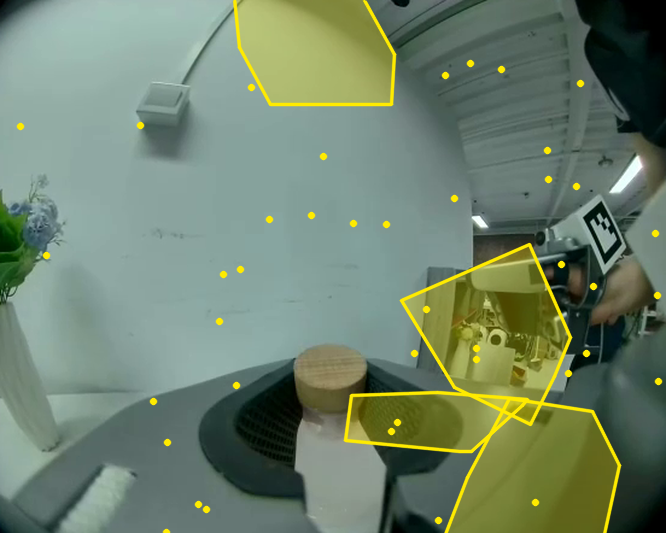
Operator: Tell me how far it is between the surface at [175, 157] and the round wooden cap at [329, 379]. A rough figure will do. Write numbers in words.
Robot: Four hundred thirty-nine millimetres.
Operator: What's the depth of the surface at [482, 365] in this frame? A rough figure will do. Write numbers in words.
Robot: One thousand twenty-nine millimetres.
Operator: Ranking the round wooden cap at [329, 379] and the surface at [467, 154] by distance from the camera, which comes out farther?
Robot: The surface at [467, 154].
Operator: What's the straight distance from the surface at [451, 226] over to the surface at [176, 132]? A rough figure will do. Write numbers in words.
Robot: One thousand three hundred thirty-one millimetres.
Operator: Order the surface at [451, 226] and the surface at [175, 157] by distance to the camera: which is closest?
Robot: The surface at [175, 157].
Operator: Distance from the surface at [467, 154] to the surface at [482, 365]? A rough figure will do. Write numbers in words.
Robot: Two thousand four hundred forty millimetres.
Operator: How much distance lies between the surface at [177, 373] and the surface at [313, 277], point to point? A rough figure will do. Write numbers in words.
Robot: Three hundred sixty-six millimetres.
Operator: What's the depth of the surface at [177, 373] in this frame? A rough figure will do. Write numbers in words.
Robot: Two hundred fifty-six millimetres.
